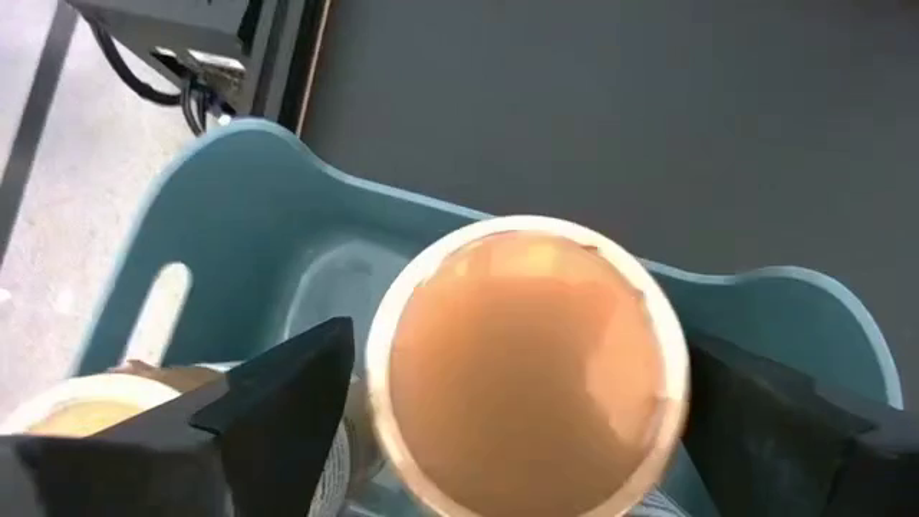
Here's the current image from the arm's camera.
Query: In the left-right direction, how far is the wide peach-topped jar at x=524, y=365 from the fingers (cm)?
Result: 0.2 right
